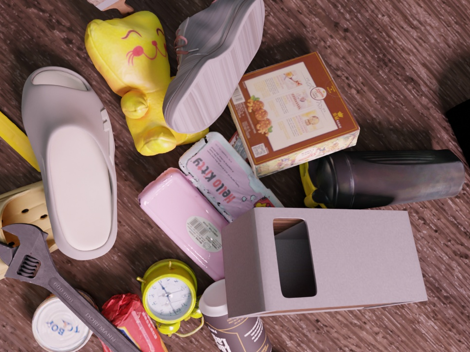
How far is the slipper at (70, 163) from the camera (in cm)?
58.0
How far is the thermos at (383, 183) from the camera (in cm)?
64.1
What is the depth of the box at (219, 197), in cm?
63.7
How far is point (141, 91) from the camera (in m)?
0.567
